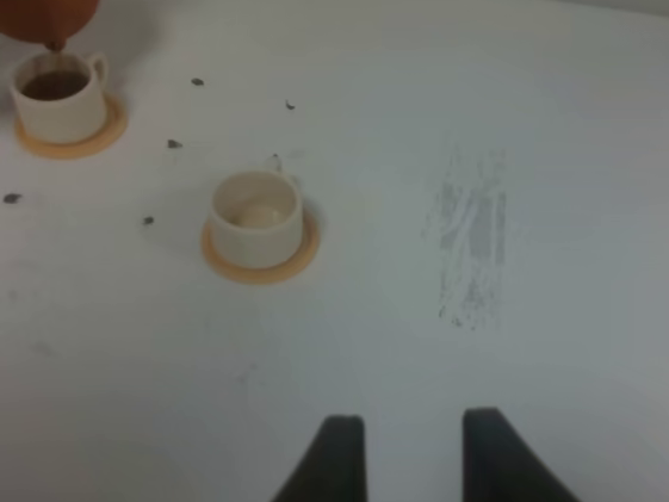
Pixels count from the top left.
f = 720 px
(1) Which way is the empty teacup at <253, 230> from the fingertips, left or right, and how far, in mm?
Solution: Left by 70 millimeters.
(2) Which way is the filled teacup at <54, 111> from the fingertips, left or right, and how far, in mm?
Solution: Left by 206 millimeters.
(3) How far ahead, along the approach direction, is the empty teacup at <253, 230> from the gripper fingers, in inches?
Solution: Roughly 11.8 inches.
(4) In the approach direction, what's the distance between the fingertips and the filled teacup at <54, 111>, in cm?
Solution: Roughly 38.6 centimeters.
